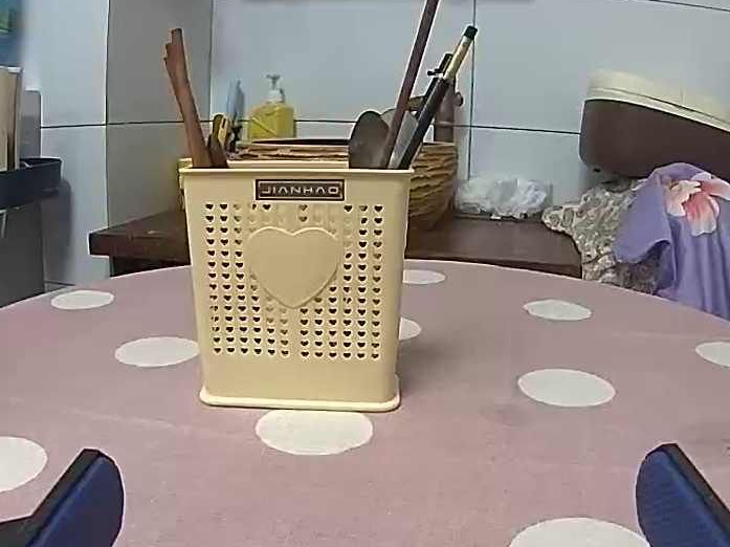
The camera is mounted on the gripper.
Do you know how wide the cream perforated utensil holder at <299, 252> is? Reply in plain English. The breadth of the cream perforated utensil holder at <299, 252> is about 5.1 inches.
